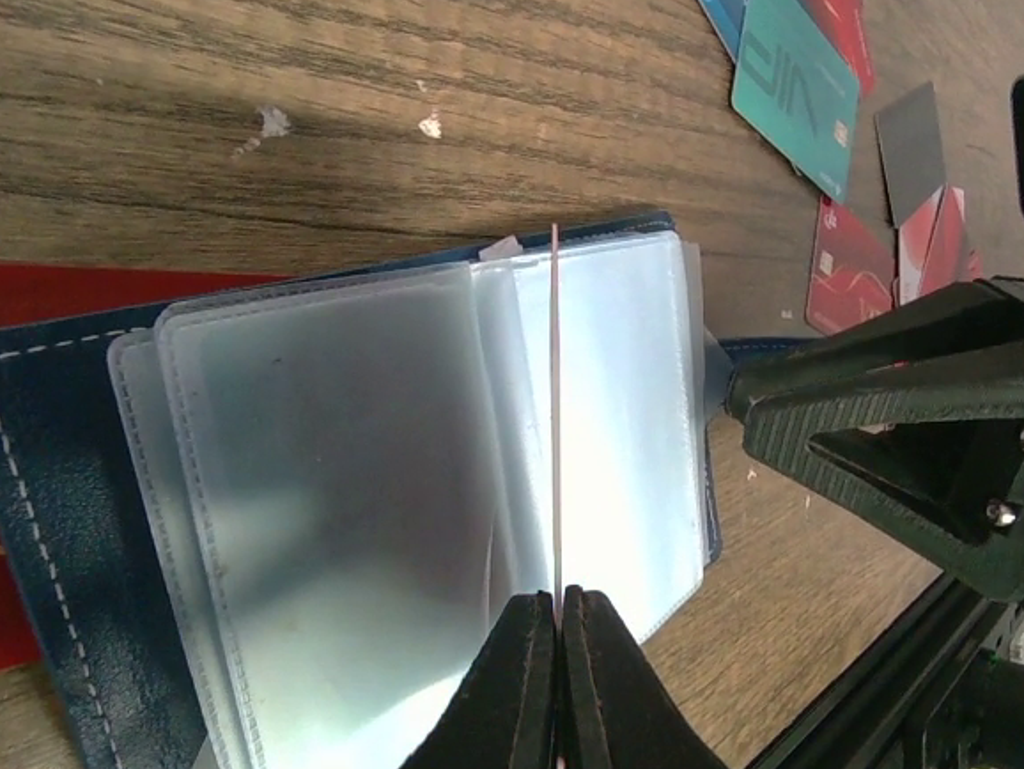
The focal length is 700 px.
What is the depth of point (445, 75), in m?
0.141
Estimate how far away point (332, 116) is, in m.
0.124
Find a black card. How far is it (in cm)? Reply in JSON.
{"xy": [907, 124], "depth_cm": 33.4}
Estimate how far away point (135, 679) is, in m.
0.099
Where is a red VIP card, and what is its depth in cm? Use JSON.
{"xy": [853, 263], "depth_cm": 29.2}
